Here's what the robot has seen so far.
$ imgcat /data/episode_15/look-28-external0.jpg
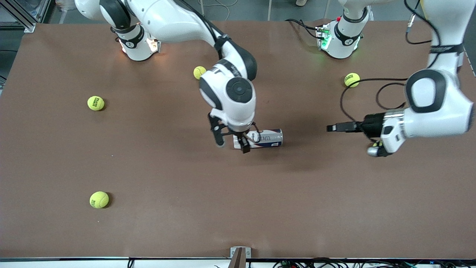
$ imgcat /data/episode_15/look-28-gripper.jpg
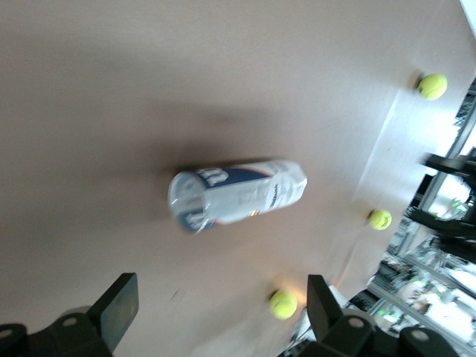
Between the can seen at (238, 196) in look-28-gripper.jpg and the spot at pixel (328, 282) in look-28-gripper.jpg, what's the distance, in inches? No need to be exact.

34

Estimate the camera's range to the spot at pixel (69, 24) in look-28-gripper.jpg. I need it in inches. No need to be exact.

9

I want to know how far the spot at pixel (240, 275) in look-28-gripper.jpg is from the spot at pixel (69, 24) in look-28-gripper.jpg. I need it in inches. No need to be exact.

19

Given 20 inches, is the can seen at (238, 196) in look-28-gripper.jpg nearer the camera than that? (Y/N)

Y.

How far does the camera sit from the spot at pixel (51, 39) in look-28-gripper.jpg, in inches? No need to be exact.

9

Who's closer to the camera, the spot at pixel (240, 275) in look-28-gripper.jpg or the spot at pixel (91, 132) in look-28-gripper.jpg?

spot at pixel (91, 132) in look-28-gripper.jpg

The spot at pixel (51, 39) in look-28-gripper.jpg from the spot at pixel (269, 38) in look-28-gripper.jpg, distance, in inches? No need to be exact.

10

